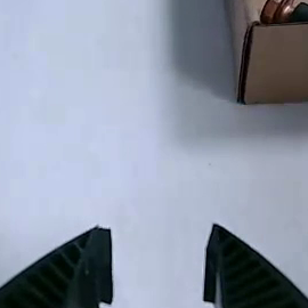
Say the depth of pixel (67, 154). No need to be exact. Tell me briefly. Estimated at 9 inches.
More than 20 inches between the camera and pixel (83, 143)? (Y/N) N
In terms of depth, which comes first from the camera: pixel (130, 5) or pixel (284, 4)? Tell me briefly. Pixel (284, 4) is the nearer one.
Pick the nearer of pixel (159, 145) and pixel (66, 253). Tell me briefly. Pixel (66, 253) is closer to the camera.
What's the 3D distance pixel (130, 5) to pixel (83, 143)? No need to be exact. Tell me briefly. Close to 4 inches.
